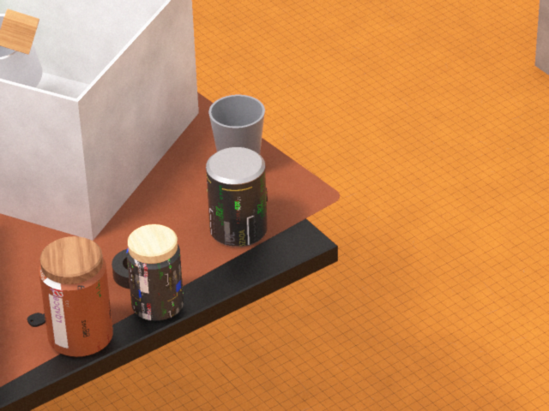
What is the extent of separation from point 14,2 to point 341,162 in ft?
3.334

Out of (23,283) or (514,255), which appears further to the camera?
(514,255)

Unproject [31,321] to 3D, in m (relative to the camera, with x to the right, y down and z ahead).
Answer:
(-0.297, 0.142, 2.373)

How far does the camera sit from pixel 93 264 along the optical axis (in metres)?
2.253

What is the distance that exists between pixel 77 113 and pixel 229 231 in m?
0.250

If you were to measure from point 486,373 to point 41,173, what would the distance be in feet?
3.247

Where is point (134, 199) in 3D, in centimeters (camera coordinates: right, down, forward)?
(-18.4, -0.7, 255.3)

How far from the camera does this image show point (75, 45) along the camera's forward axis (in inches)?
107.06

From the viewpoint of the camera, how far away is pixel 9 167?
2.476 metres

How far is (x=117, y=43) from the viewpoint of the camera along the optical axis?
8.800ft

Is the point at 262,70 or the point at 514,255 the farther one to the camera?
the point at 262,70

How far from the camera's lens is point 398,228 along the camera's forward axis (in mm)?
3437

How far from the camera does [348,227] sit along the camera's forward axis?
3442 millimetres

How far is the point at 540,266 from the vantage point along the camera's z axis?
3.347 m

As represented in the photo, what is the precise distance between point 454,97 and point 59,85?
118.0 centimetres

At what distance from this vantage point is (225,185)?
240.7cm

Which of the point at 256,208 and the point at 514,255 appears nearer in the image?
the point at 256,208
